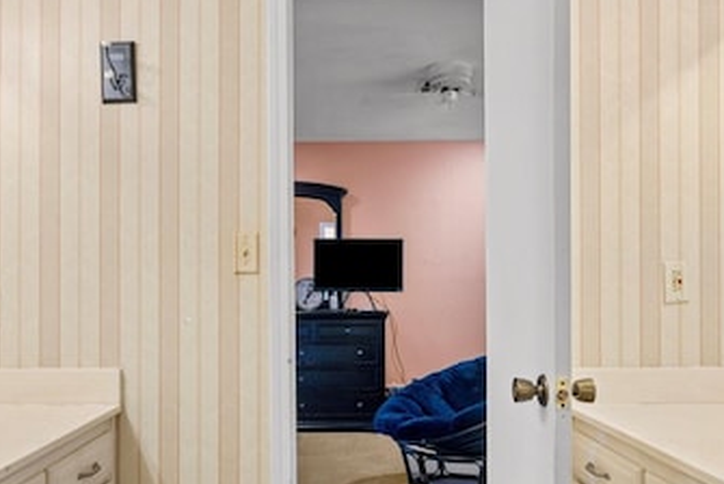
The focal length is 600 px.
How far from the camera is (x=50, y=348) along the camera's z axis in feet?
5.72

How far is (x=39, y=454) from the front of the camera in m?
1.28

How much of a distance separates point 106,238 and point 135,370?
0.40 metres

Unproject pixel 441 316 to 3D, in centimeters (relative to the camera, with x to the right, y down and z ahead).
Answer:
(74, 72, 569)

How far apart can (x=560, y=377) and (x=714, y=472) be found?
0.33 metres

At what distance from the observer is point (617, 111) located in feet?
6.11

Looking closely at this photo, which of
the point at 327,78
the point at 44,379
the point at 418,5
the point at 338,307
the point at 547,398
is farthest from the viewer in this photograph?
the point at 338,307

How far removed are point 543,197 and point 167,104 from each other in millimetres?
1150

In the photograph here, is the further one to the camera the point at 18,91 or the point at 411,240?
the point at 411,240

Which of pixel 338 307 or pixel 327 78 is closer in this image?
pixel 327 78

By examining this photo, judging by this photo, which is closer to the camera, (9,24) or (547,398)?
(547,398)

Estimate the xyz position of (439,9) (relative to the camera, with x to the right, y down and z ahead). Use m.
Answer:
(0.37, -1.11, 3.00)

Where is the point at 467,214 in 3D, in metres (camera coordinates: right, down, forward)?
(0.99, -0.24, 5.77)

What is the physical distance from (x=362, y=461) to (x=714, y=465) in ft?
9.43

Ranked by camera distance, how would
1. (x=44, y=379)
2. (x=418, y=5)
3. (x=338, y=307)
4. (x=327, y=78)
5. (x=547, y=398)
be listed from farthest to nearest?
1. (x=338, y=307)
2. (x=327, y=78)
3. (x=418, y=5)
4. (x=44, y=379)
5. (x=547, y=398)

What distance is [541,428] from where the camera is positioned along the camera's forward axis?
121 centimetres

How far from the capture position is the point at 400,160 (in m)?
5.78

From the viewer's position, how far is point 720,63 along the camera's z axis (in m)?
1.88

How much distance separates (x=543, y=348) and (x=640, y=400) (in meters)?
0.80

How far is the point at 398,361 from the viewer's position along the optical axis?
5.64 metres

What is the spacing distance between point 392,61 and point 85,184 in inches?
92.4

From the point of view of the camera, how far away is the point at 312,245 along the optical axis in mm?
5485

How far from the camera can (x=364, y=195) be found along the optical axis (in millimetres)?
5730
